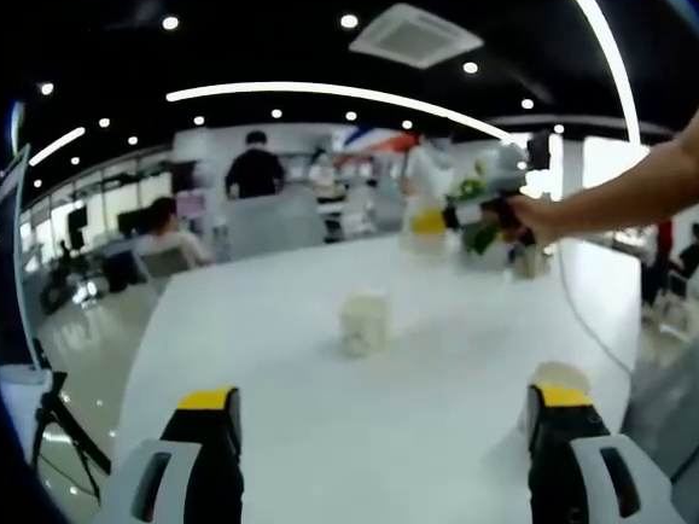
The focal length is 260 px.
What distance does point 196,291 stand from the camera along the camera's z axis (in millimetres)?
721

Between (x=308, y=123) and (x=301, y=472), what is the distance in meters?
5.596

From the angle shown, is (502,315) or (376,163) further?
(376,163)

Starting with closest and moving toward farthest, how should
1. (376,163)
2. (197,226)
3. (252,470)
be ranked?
(252,470)
(197,226)
(376,163)

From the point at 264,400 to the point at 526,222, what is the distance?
0.446 metres

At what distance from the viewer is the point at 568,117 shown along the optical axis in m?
2.675

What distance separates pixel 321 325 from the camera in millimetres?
513

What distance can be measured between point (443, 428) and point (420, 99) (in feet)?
16.372

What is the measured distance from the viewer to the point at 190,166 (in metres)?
2.335

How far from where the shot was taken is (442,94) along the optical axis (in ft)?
12.054

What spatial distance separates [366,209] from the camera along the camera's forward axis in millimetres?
2920

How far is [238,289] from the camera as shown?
723mm

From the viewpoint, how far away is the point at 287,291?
2.282ft

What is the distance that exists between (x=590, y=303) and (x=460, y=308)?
43.1 cm

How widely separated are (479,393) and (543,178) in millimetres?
5982

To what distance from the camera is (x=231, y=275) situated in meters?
0.850

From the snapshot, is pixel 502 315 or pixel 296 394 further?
pixel 502 315

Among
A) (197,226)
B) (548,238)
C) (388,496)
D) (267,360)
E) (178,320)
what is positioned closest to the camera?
(388,496)

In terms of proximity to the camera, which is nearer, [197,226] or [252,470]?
[252,470]

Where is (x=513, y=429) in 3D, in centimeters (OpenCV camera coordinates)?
(19.8, 20.5, 21.9)

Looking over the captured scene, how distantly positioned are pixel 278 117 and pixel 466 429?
5499 millimetres

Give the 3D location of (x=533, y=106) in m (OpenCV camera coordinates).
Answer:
(3.224, -2.976, 3.184)

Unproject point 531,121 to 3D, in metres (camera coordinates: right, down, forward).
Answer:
(3.347, -2.806, 3.453)
